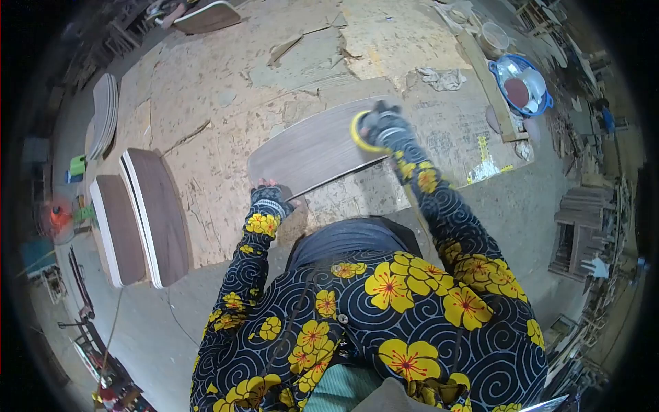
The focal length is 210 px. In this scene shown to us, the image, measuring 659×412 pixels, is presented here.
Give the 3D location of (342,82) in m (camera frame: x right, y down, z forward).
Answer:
(0.040, -0.414, 0.561)

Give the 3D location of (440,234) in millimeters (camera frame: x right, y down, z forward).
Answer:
(198, 33, 337)

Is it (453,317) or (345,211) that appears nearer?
(453,317)

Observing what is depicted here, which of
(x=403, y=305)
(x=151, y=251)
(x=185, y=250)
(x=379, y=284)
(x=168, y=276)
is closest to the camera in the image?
(x=403, y=305)

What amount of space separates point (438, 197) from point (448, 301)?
0.208 m

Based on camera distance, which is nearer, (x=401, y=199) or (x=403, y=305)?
(x=403, y=305)

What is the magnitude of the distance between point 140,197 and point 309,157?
533mm

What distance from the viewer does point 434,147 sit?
581 mm

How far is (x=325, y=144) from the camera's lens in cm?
52.5

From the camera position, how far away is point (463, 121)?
1.861 feet

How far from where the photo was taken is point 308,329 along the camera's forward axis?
21.0 centimetres

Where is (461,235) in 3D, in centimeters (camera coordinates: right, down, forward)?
(21.8, 3.3, 29.8)

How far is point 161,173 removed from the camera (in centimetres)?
56.8

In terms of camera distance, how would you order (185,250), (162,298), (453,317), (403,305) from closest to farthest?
(453,317), (403,305), (185,250), (162,298)

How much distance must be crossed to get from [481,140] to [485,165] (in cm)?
9.2

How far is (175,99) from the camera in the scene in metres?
0.557

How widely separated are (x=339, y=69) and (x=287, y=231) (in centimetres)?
54.2

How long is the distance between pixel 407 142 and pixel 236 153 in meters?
0.501

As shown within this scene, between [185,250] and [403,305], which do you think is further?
[185,250]

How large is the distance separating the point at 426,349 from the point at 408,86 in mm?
697

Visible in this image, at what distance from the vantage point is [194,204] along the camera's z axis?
0.619m

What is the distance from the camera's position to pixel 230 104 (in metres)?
0.575

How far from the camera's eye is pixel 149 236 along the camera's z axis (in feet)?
1.509
